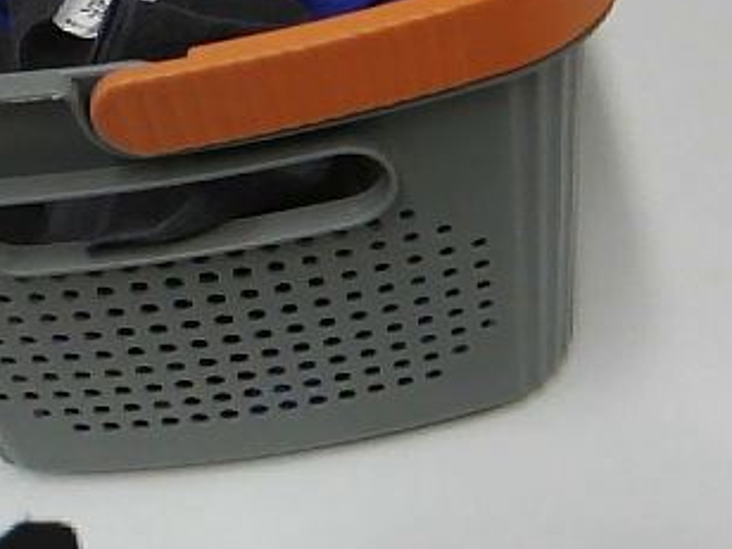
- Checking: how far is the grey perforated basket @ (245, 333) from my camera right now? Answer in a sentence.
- From where the picture was taken, the grey perforated basket @ (245, 333) is about 14.8 inches away.
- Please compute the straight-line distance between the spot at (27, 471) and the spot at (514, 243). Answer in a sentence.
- The estimated distance from the spot at (514, 243) to the spot at (27, 471) is 8.3 inches.
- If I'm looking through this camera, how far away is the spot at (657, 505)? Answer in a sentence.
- The depth at the spot at (657, 505) is 15.9 inches.
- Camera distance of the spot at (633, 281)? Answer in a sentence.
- From where the picture was taken, the spot at (633, 281) is about 18.6 inches away.
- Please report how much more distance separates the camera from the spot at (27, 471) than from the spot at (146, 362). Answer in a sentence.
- Subtracting the depth of the spot at (146, 362) from that of the spot at (27, 471) gives 2.6 inches.
